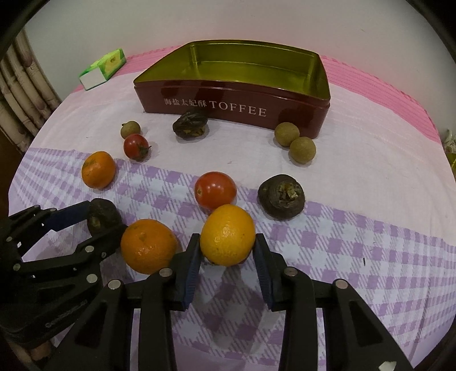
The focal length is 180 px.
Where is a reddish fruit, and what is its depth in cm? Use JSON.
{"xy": [214, 188], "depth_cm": 12.0}
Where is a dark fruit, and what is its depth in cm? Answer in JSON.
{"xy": [281, 195], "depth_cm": 12.2}
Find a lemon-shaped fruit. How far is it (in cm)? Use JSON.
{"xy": [227, 240], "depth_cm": 9.8}
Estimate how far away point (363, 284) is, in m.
0.100
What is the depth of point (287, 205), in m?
0.120
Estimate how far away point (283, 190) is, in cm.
12.2
